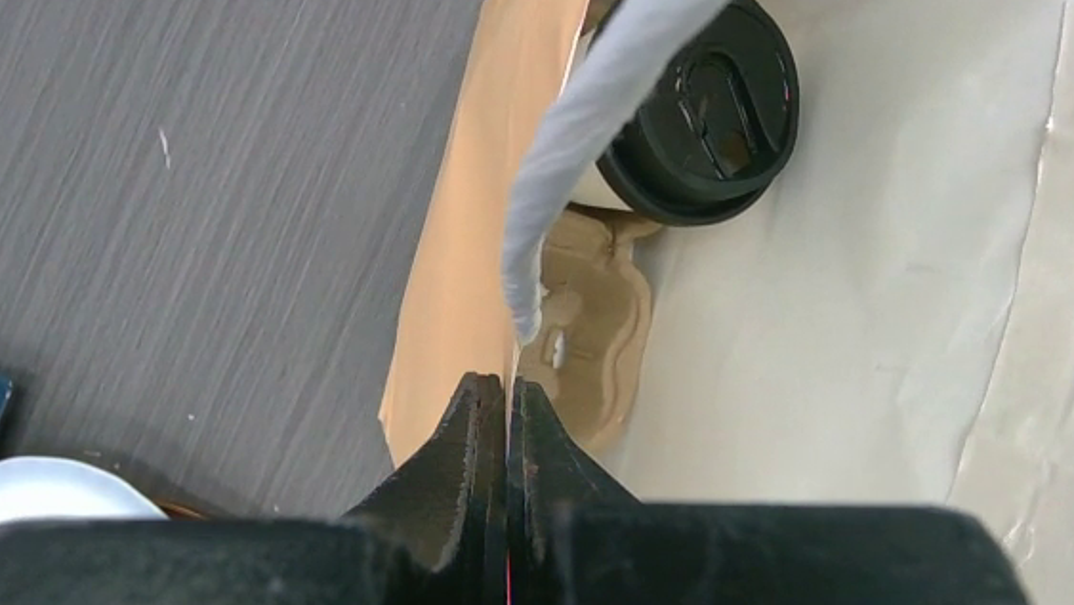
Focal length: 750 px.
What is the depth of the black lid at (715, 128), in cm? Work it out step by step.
Actual size ≈ 7.9 cm
Opposite edges: (646, 215), (785, 41)
Size in the image = √((785 - 646)² + (215 - 41)²) = 223 px
Distance = focal length · actual size / size in the image = 750 · 7.9 / 223 = 26.6 cm
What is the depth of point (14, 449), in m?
0.45
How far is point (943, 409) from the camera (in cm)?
21.6
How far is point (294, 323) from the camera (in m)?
0.43
